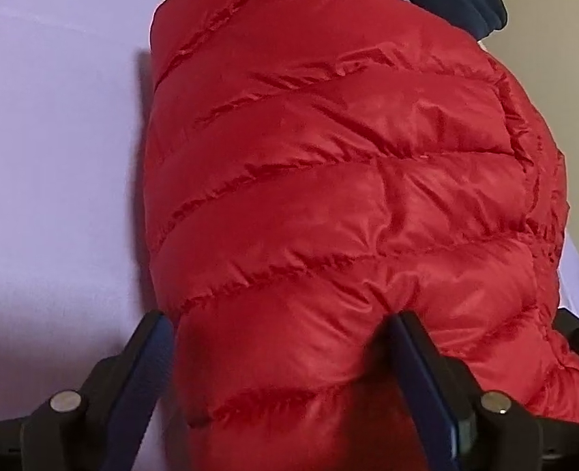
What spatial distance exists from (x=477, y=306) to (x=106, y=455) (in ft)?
0.369

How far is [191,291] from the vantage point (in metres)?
0.140

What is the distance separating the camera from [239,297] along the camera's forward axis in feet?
0.427

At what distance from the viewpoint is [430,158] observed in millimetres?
138

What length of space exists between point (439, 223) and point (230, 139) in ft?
0.264

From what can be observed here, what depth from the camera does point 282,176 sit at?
139 mm

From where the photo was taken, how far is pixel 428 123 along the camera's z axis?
0.141 meters

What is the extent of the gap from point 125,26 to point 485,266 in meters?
0.288

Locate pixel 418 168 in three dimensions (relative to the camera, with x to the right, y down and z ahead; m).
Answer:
(0.043, -0.022, 0.134)

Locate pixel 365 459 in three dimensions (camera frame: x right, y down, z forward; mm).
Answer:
(22, 64, 107)

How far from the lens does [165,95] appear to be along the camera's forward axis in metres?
0.196

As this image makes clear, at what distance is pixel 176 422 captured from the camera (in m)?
0.171

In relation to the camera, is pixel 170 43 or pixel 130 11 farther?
pixel 130 11

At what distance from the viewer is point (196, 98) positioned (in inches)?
6.90

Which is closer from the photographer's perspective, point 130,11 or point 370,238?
point 370,238

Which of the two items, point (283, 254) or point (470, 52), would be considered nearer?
point (283, 254)

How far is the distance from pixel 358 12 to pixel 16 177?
17.9cm

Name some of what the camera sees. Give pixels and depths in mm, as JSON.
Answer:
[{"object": "red quilted puffer jacket", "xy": [353, 230], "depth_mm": 127}]
